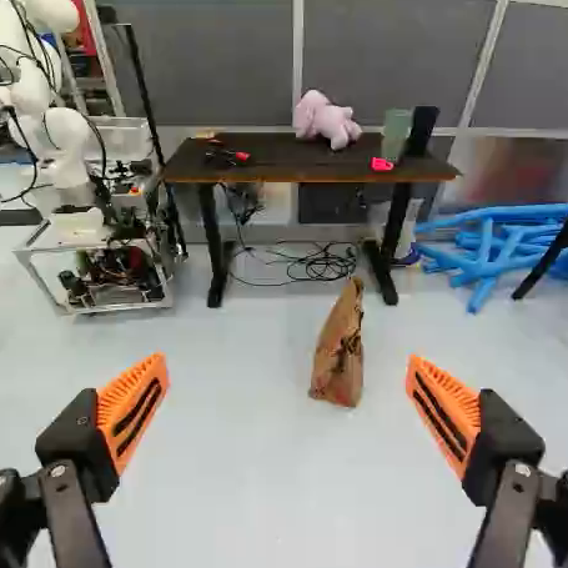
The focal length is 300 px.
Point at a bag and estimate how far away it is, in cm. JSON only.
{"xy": [338, 352], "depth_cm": 97.4}
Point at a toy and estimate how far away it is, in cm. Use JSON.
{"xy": [322, 119], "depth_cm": 129.0}
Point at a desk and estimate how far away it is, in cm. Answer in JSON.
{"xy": [277, 175], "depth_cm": 106.4}
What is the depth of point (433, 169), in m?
1.126
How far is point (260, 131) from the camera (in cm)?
155.0
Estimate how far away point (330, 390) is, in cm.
106.8
